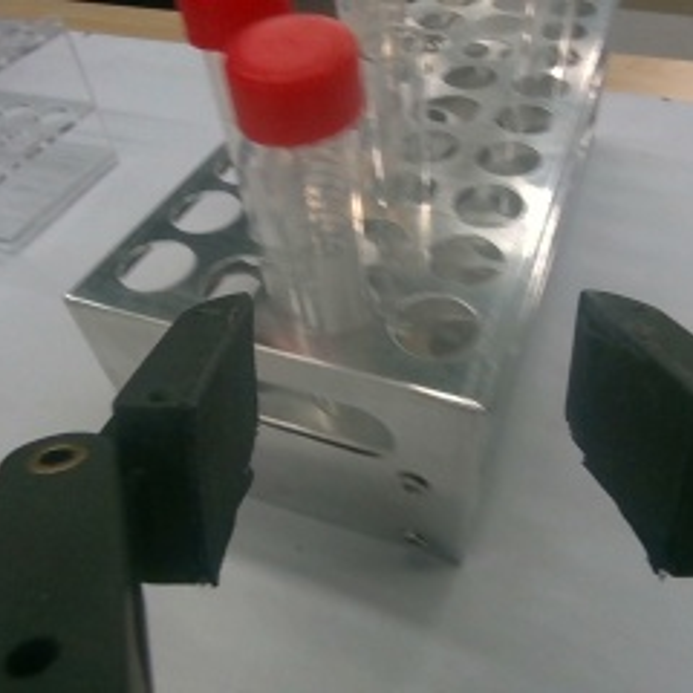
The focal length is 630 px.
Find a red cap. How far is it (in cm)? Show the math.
Location: (290, 59)
Edges: (229, 91), (360, 69)
Size in the image = √((360 − 229)² + (91 − 69)²) = 133 px
Physical size ≈ 2.0 cm
Distance = focal length × physical size ÷ size in the image = 630 × 2.0 ÷ 133 = 9.5 cm
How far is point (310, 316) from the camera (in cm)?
13.5
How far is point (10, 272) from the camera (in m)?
0.276
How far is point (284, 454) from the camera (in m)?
0.167
